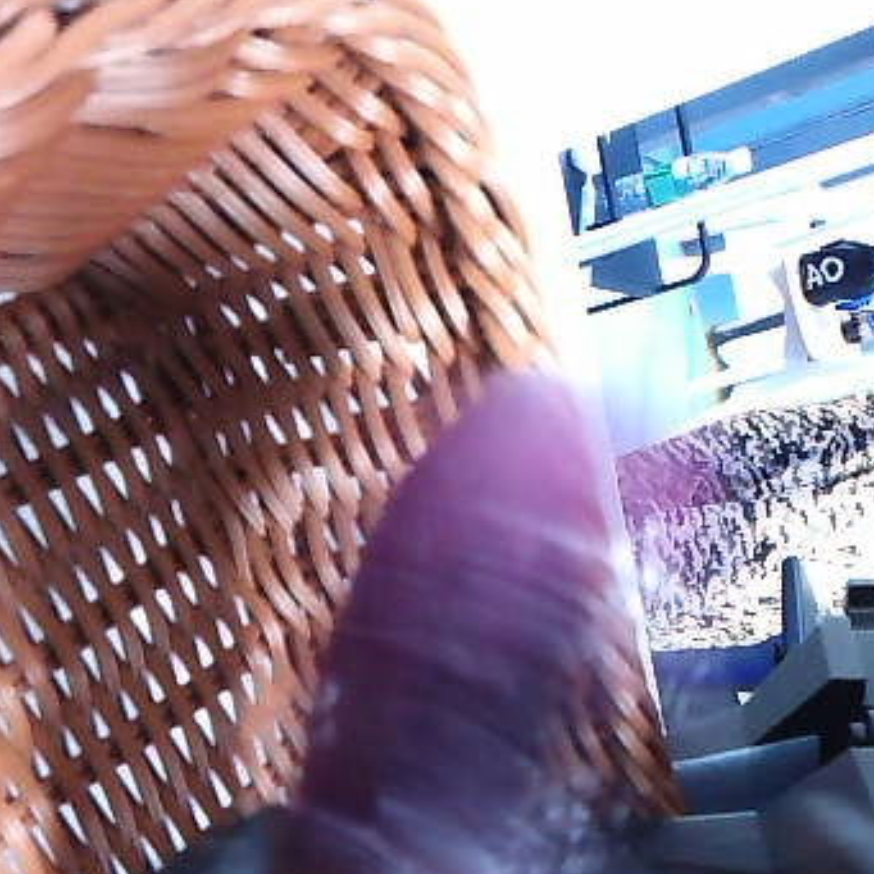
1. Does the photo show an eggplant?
Yes.
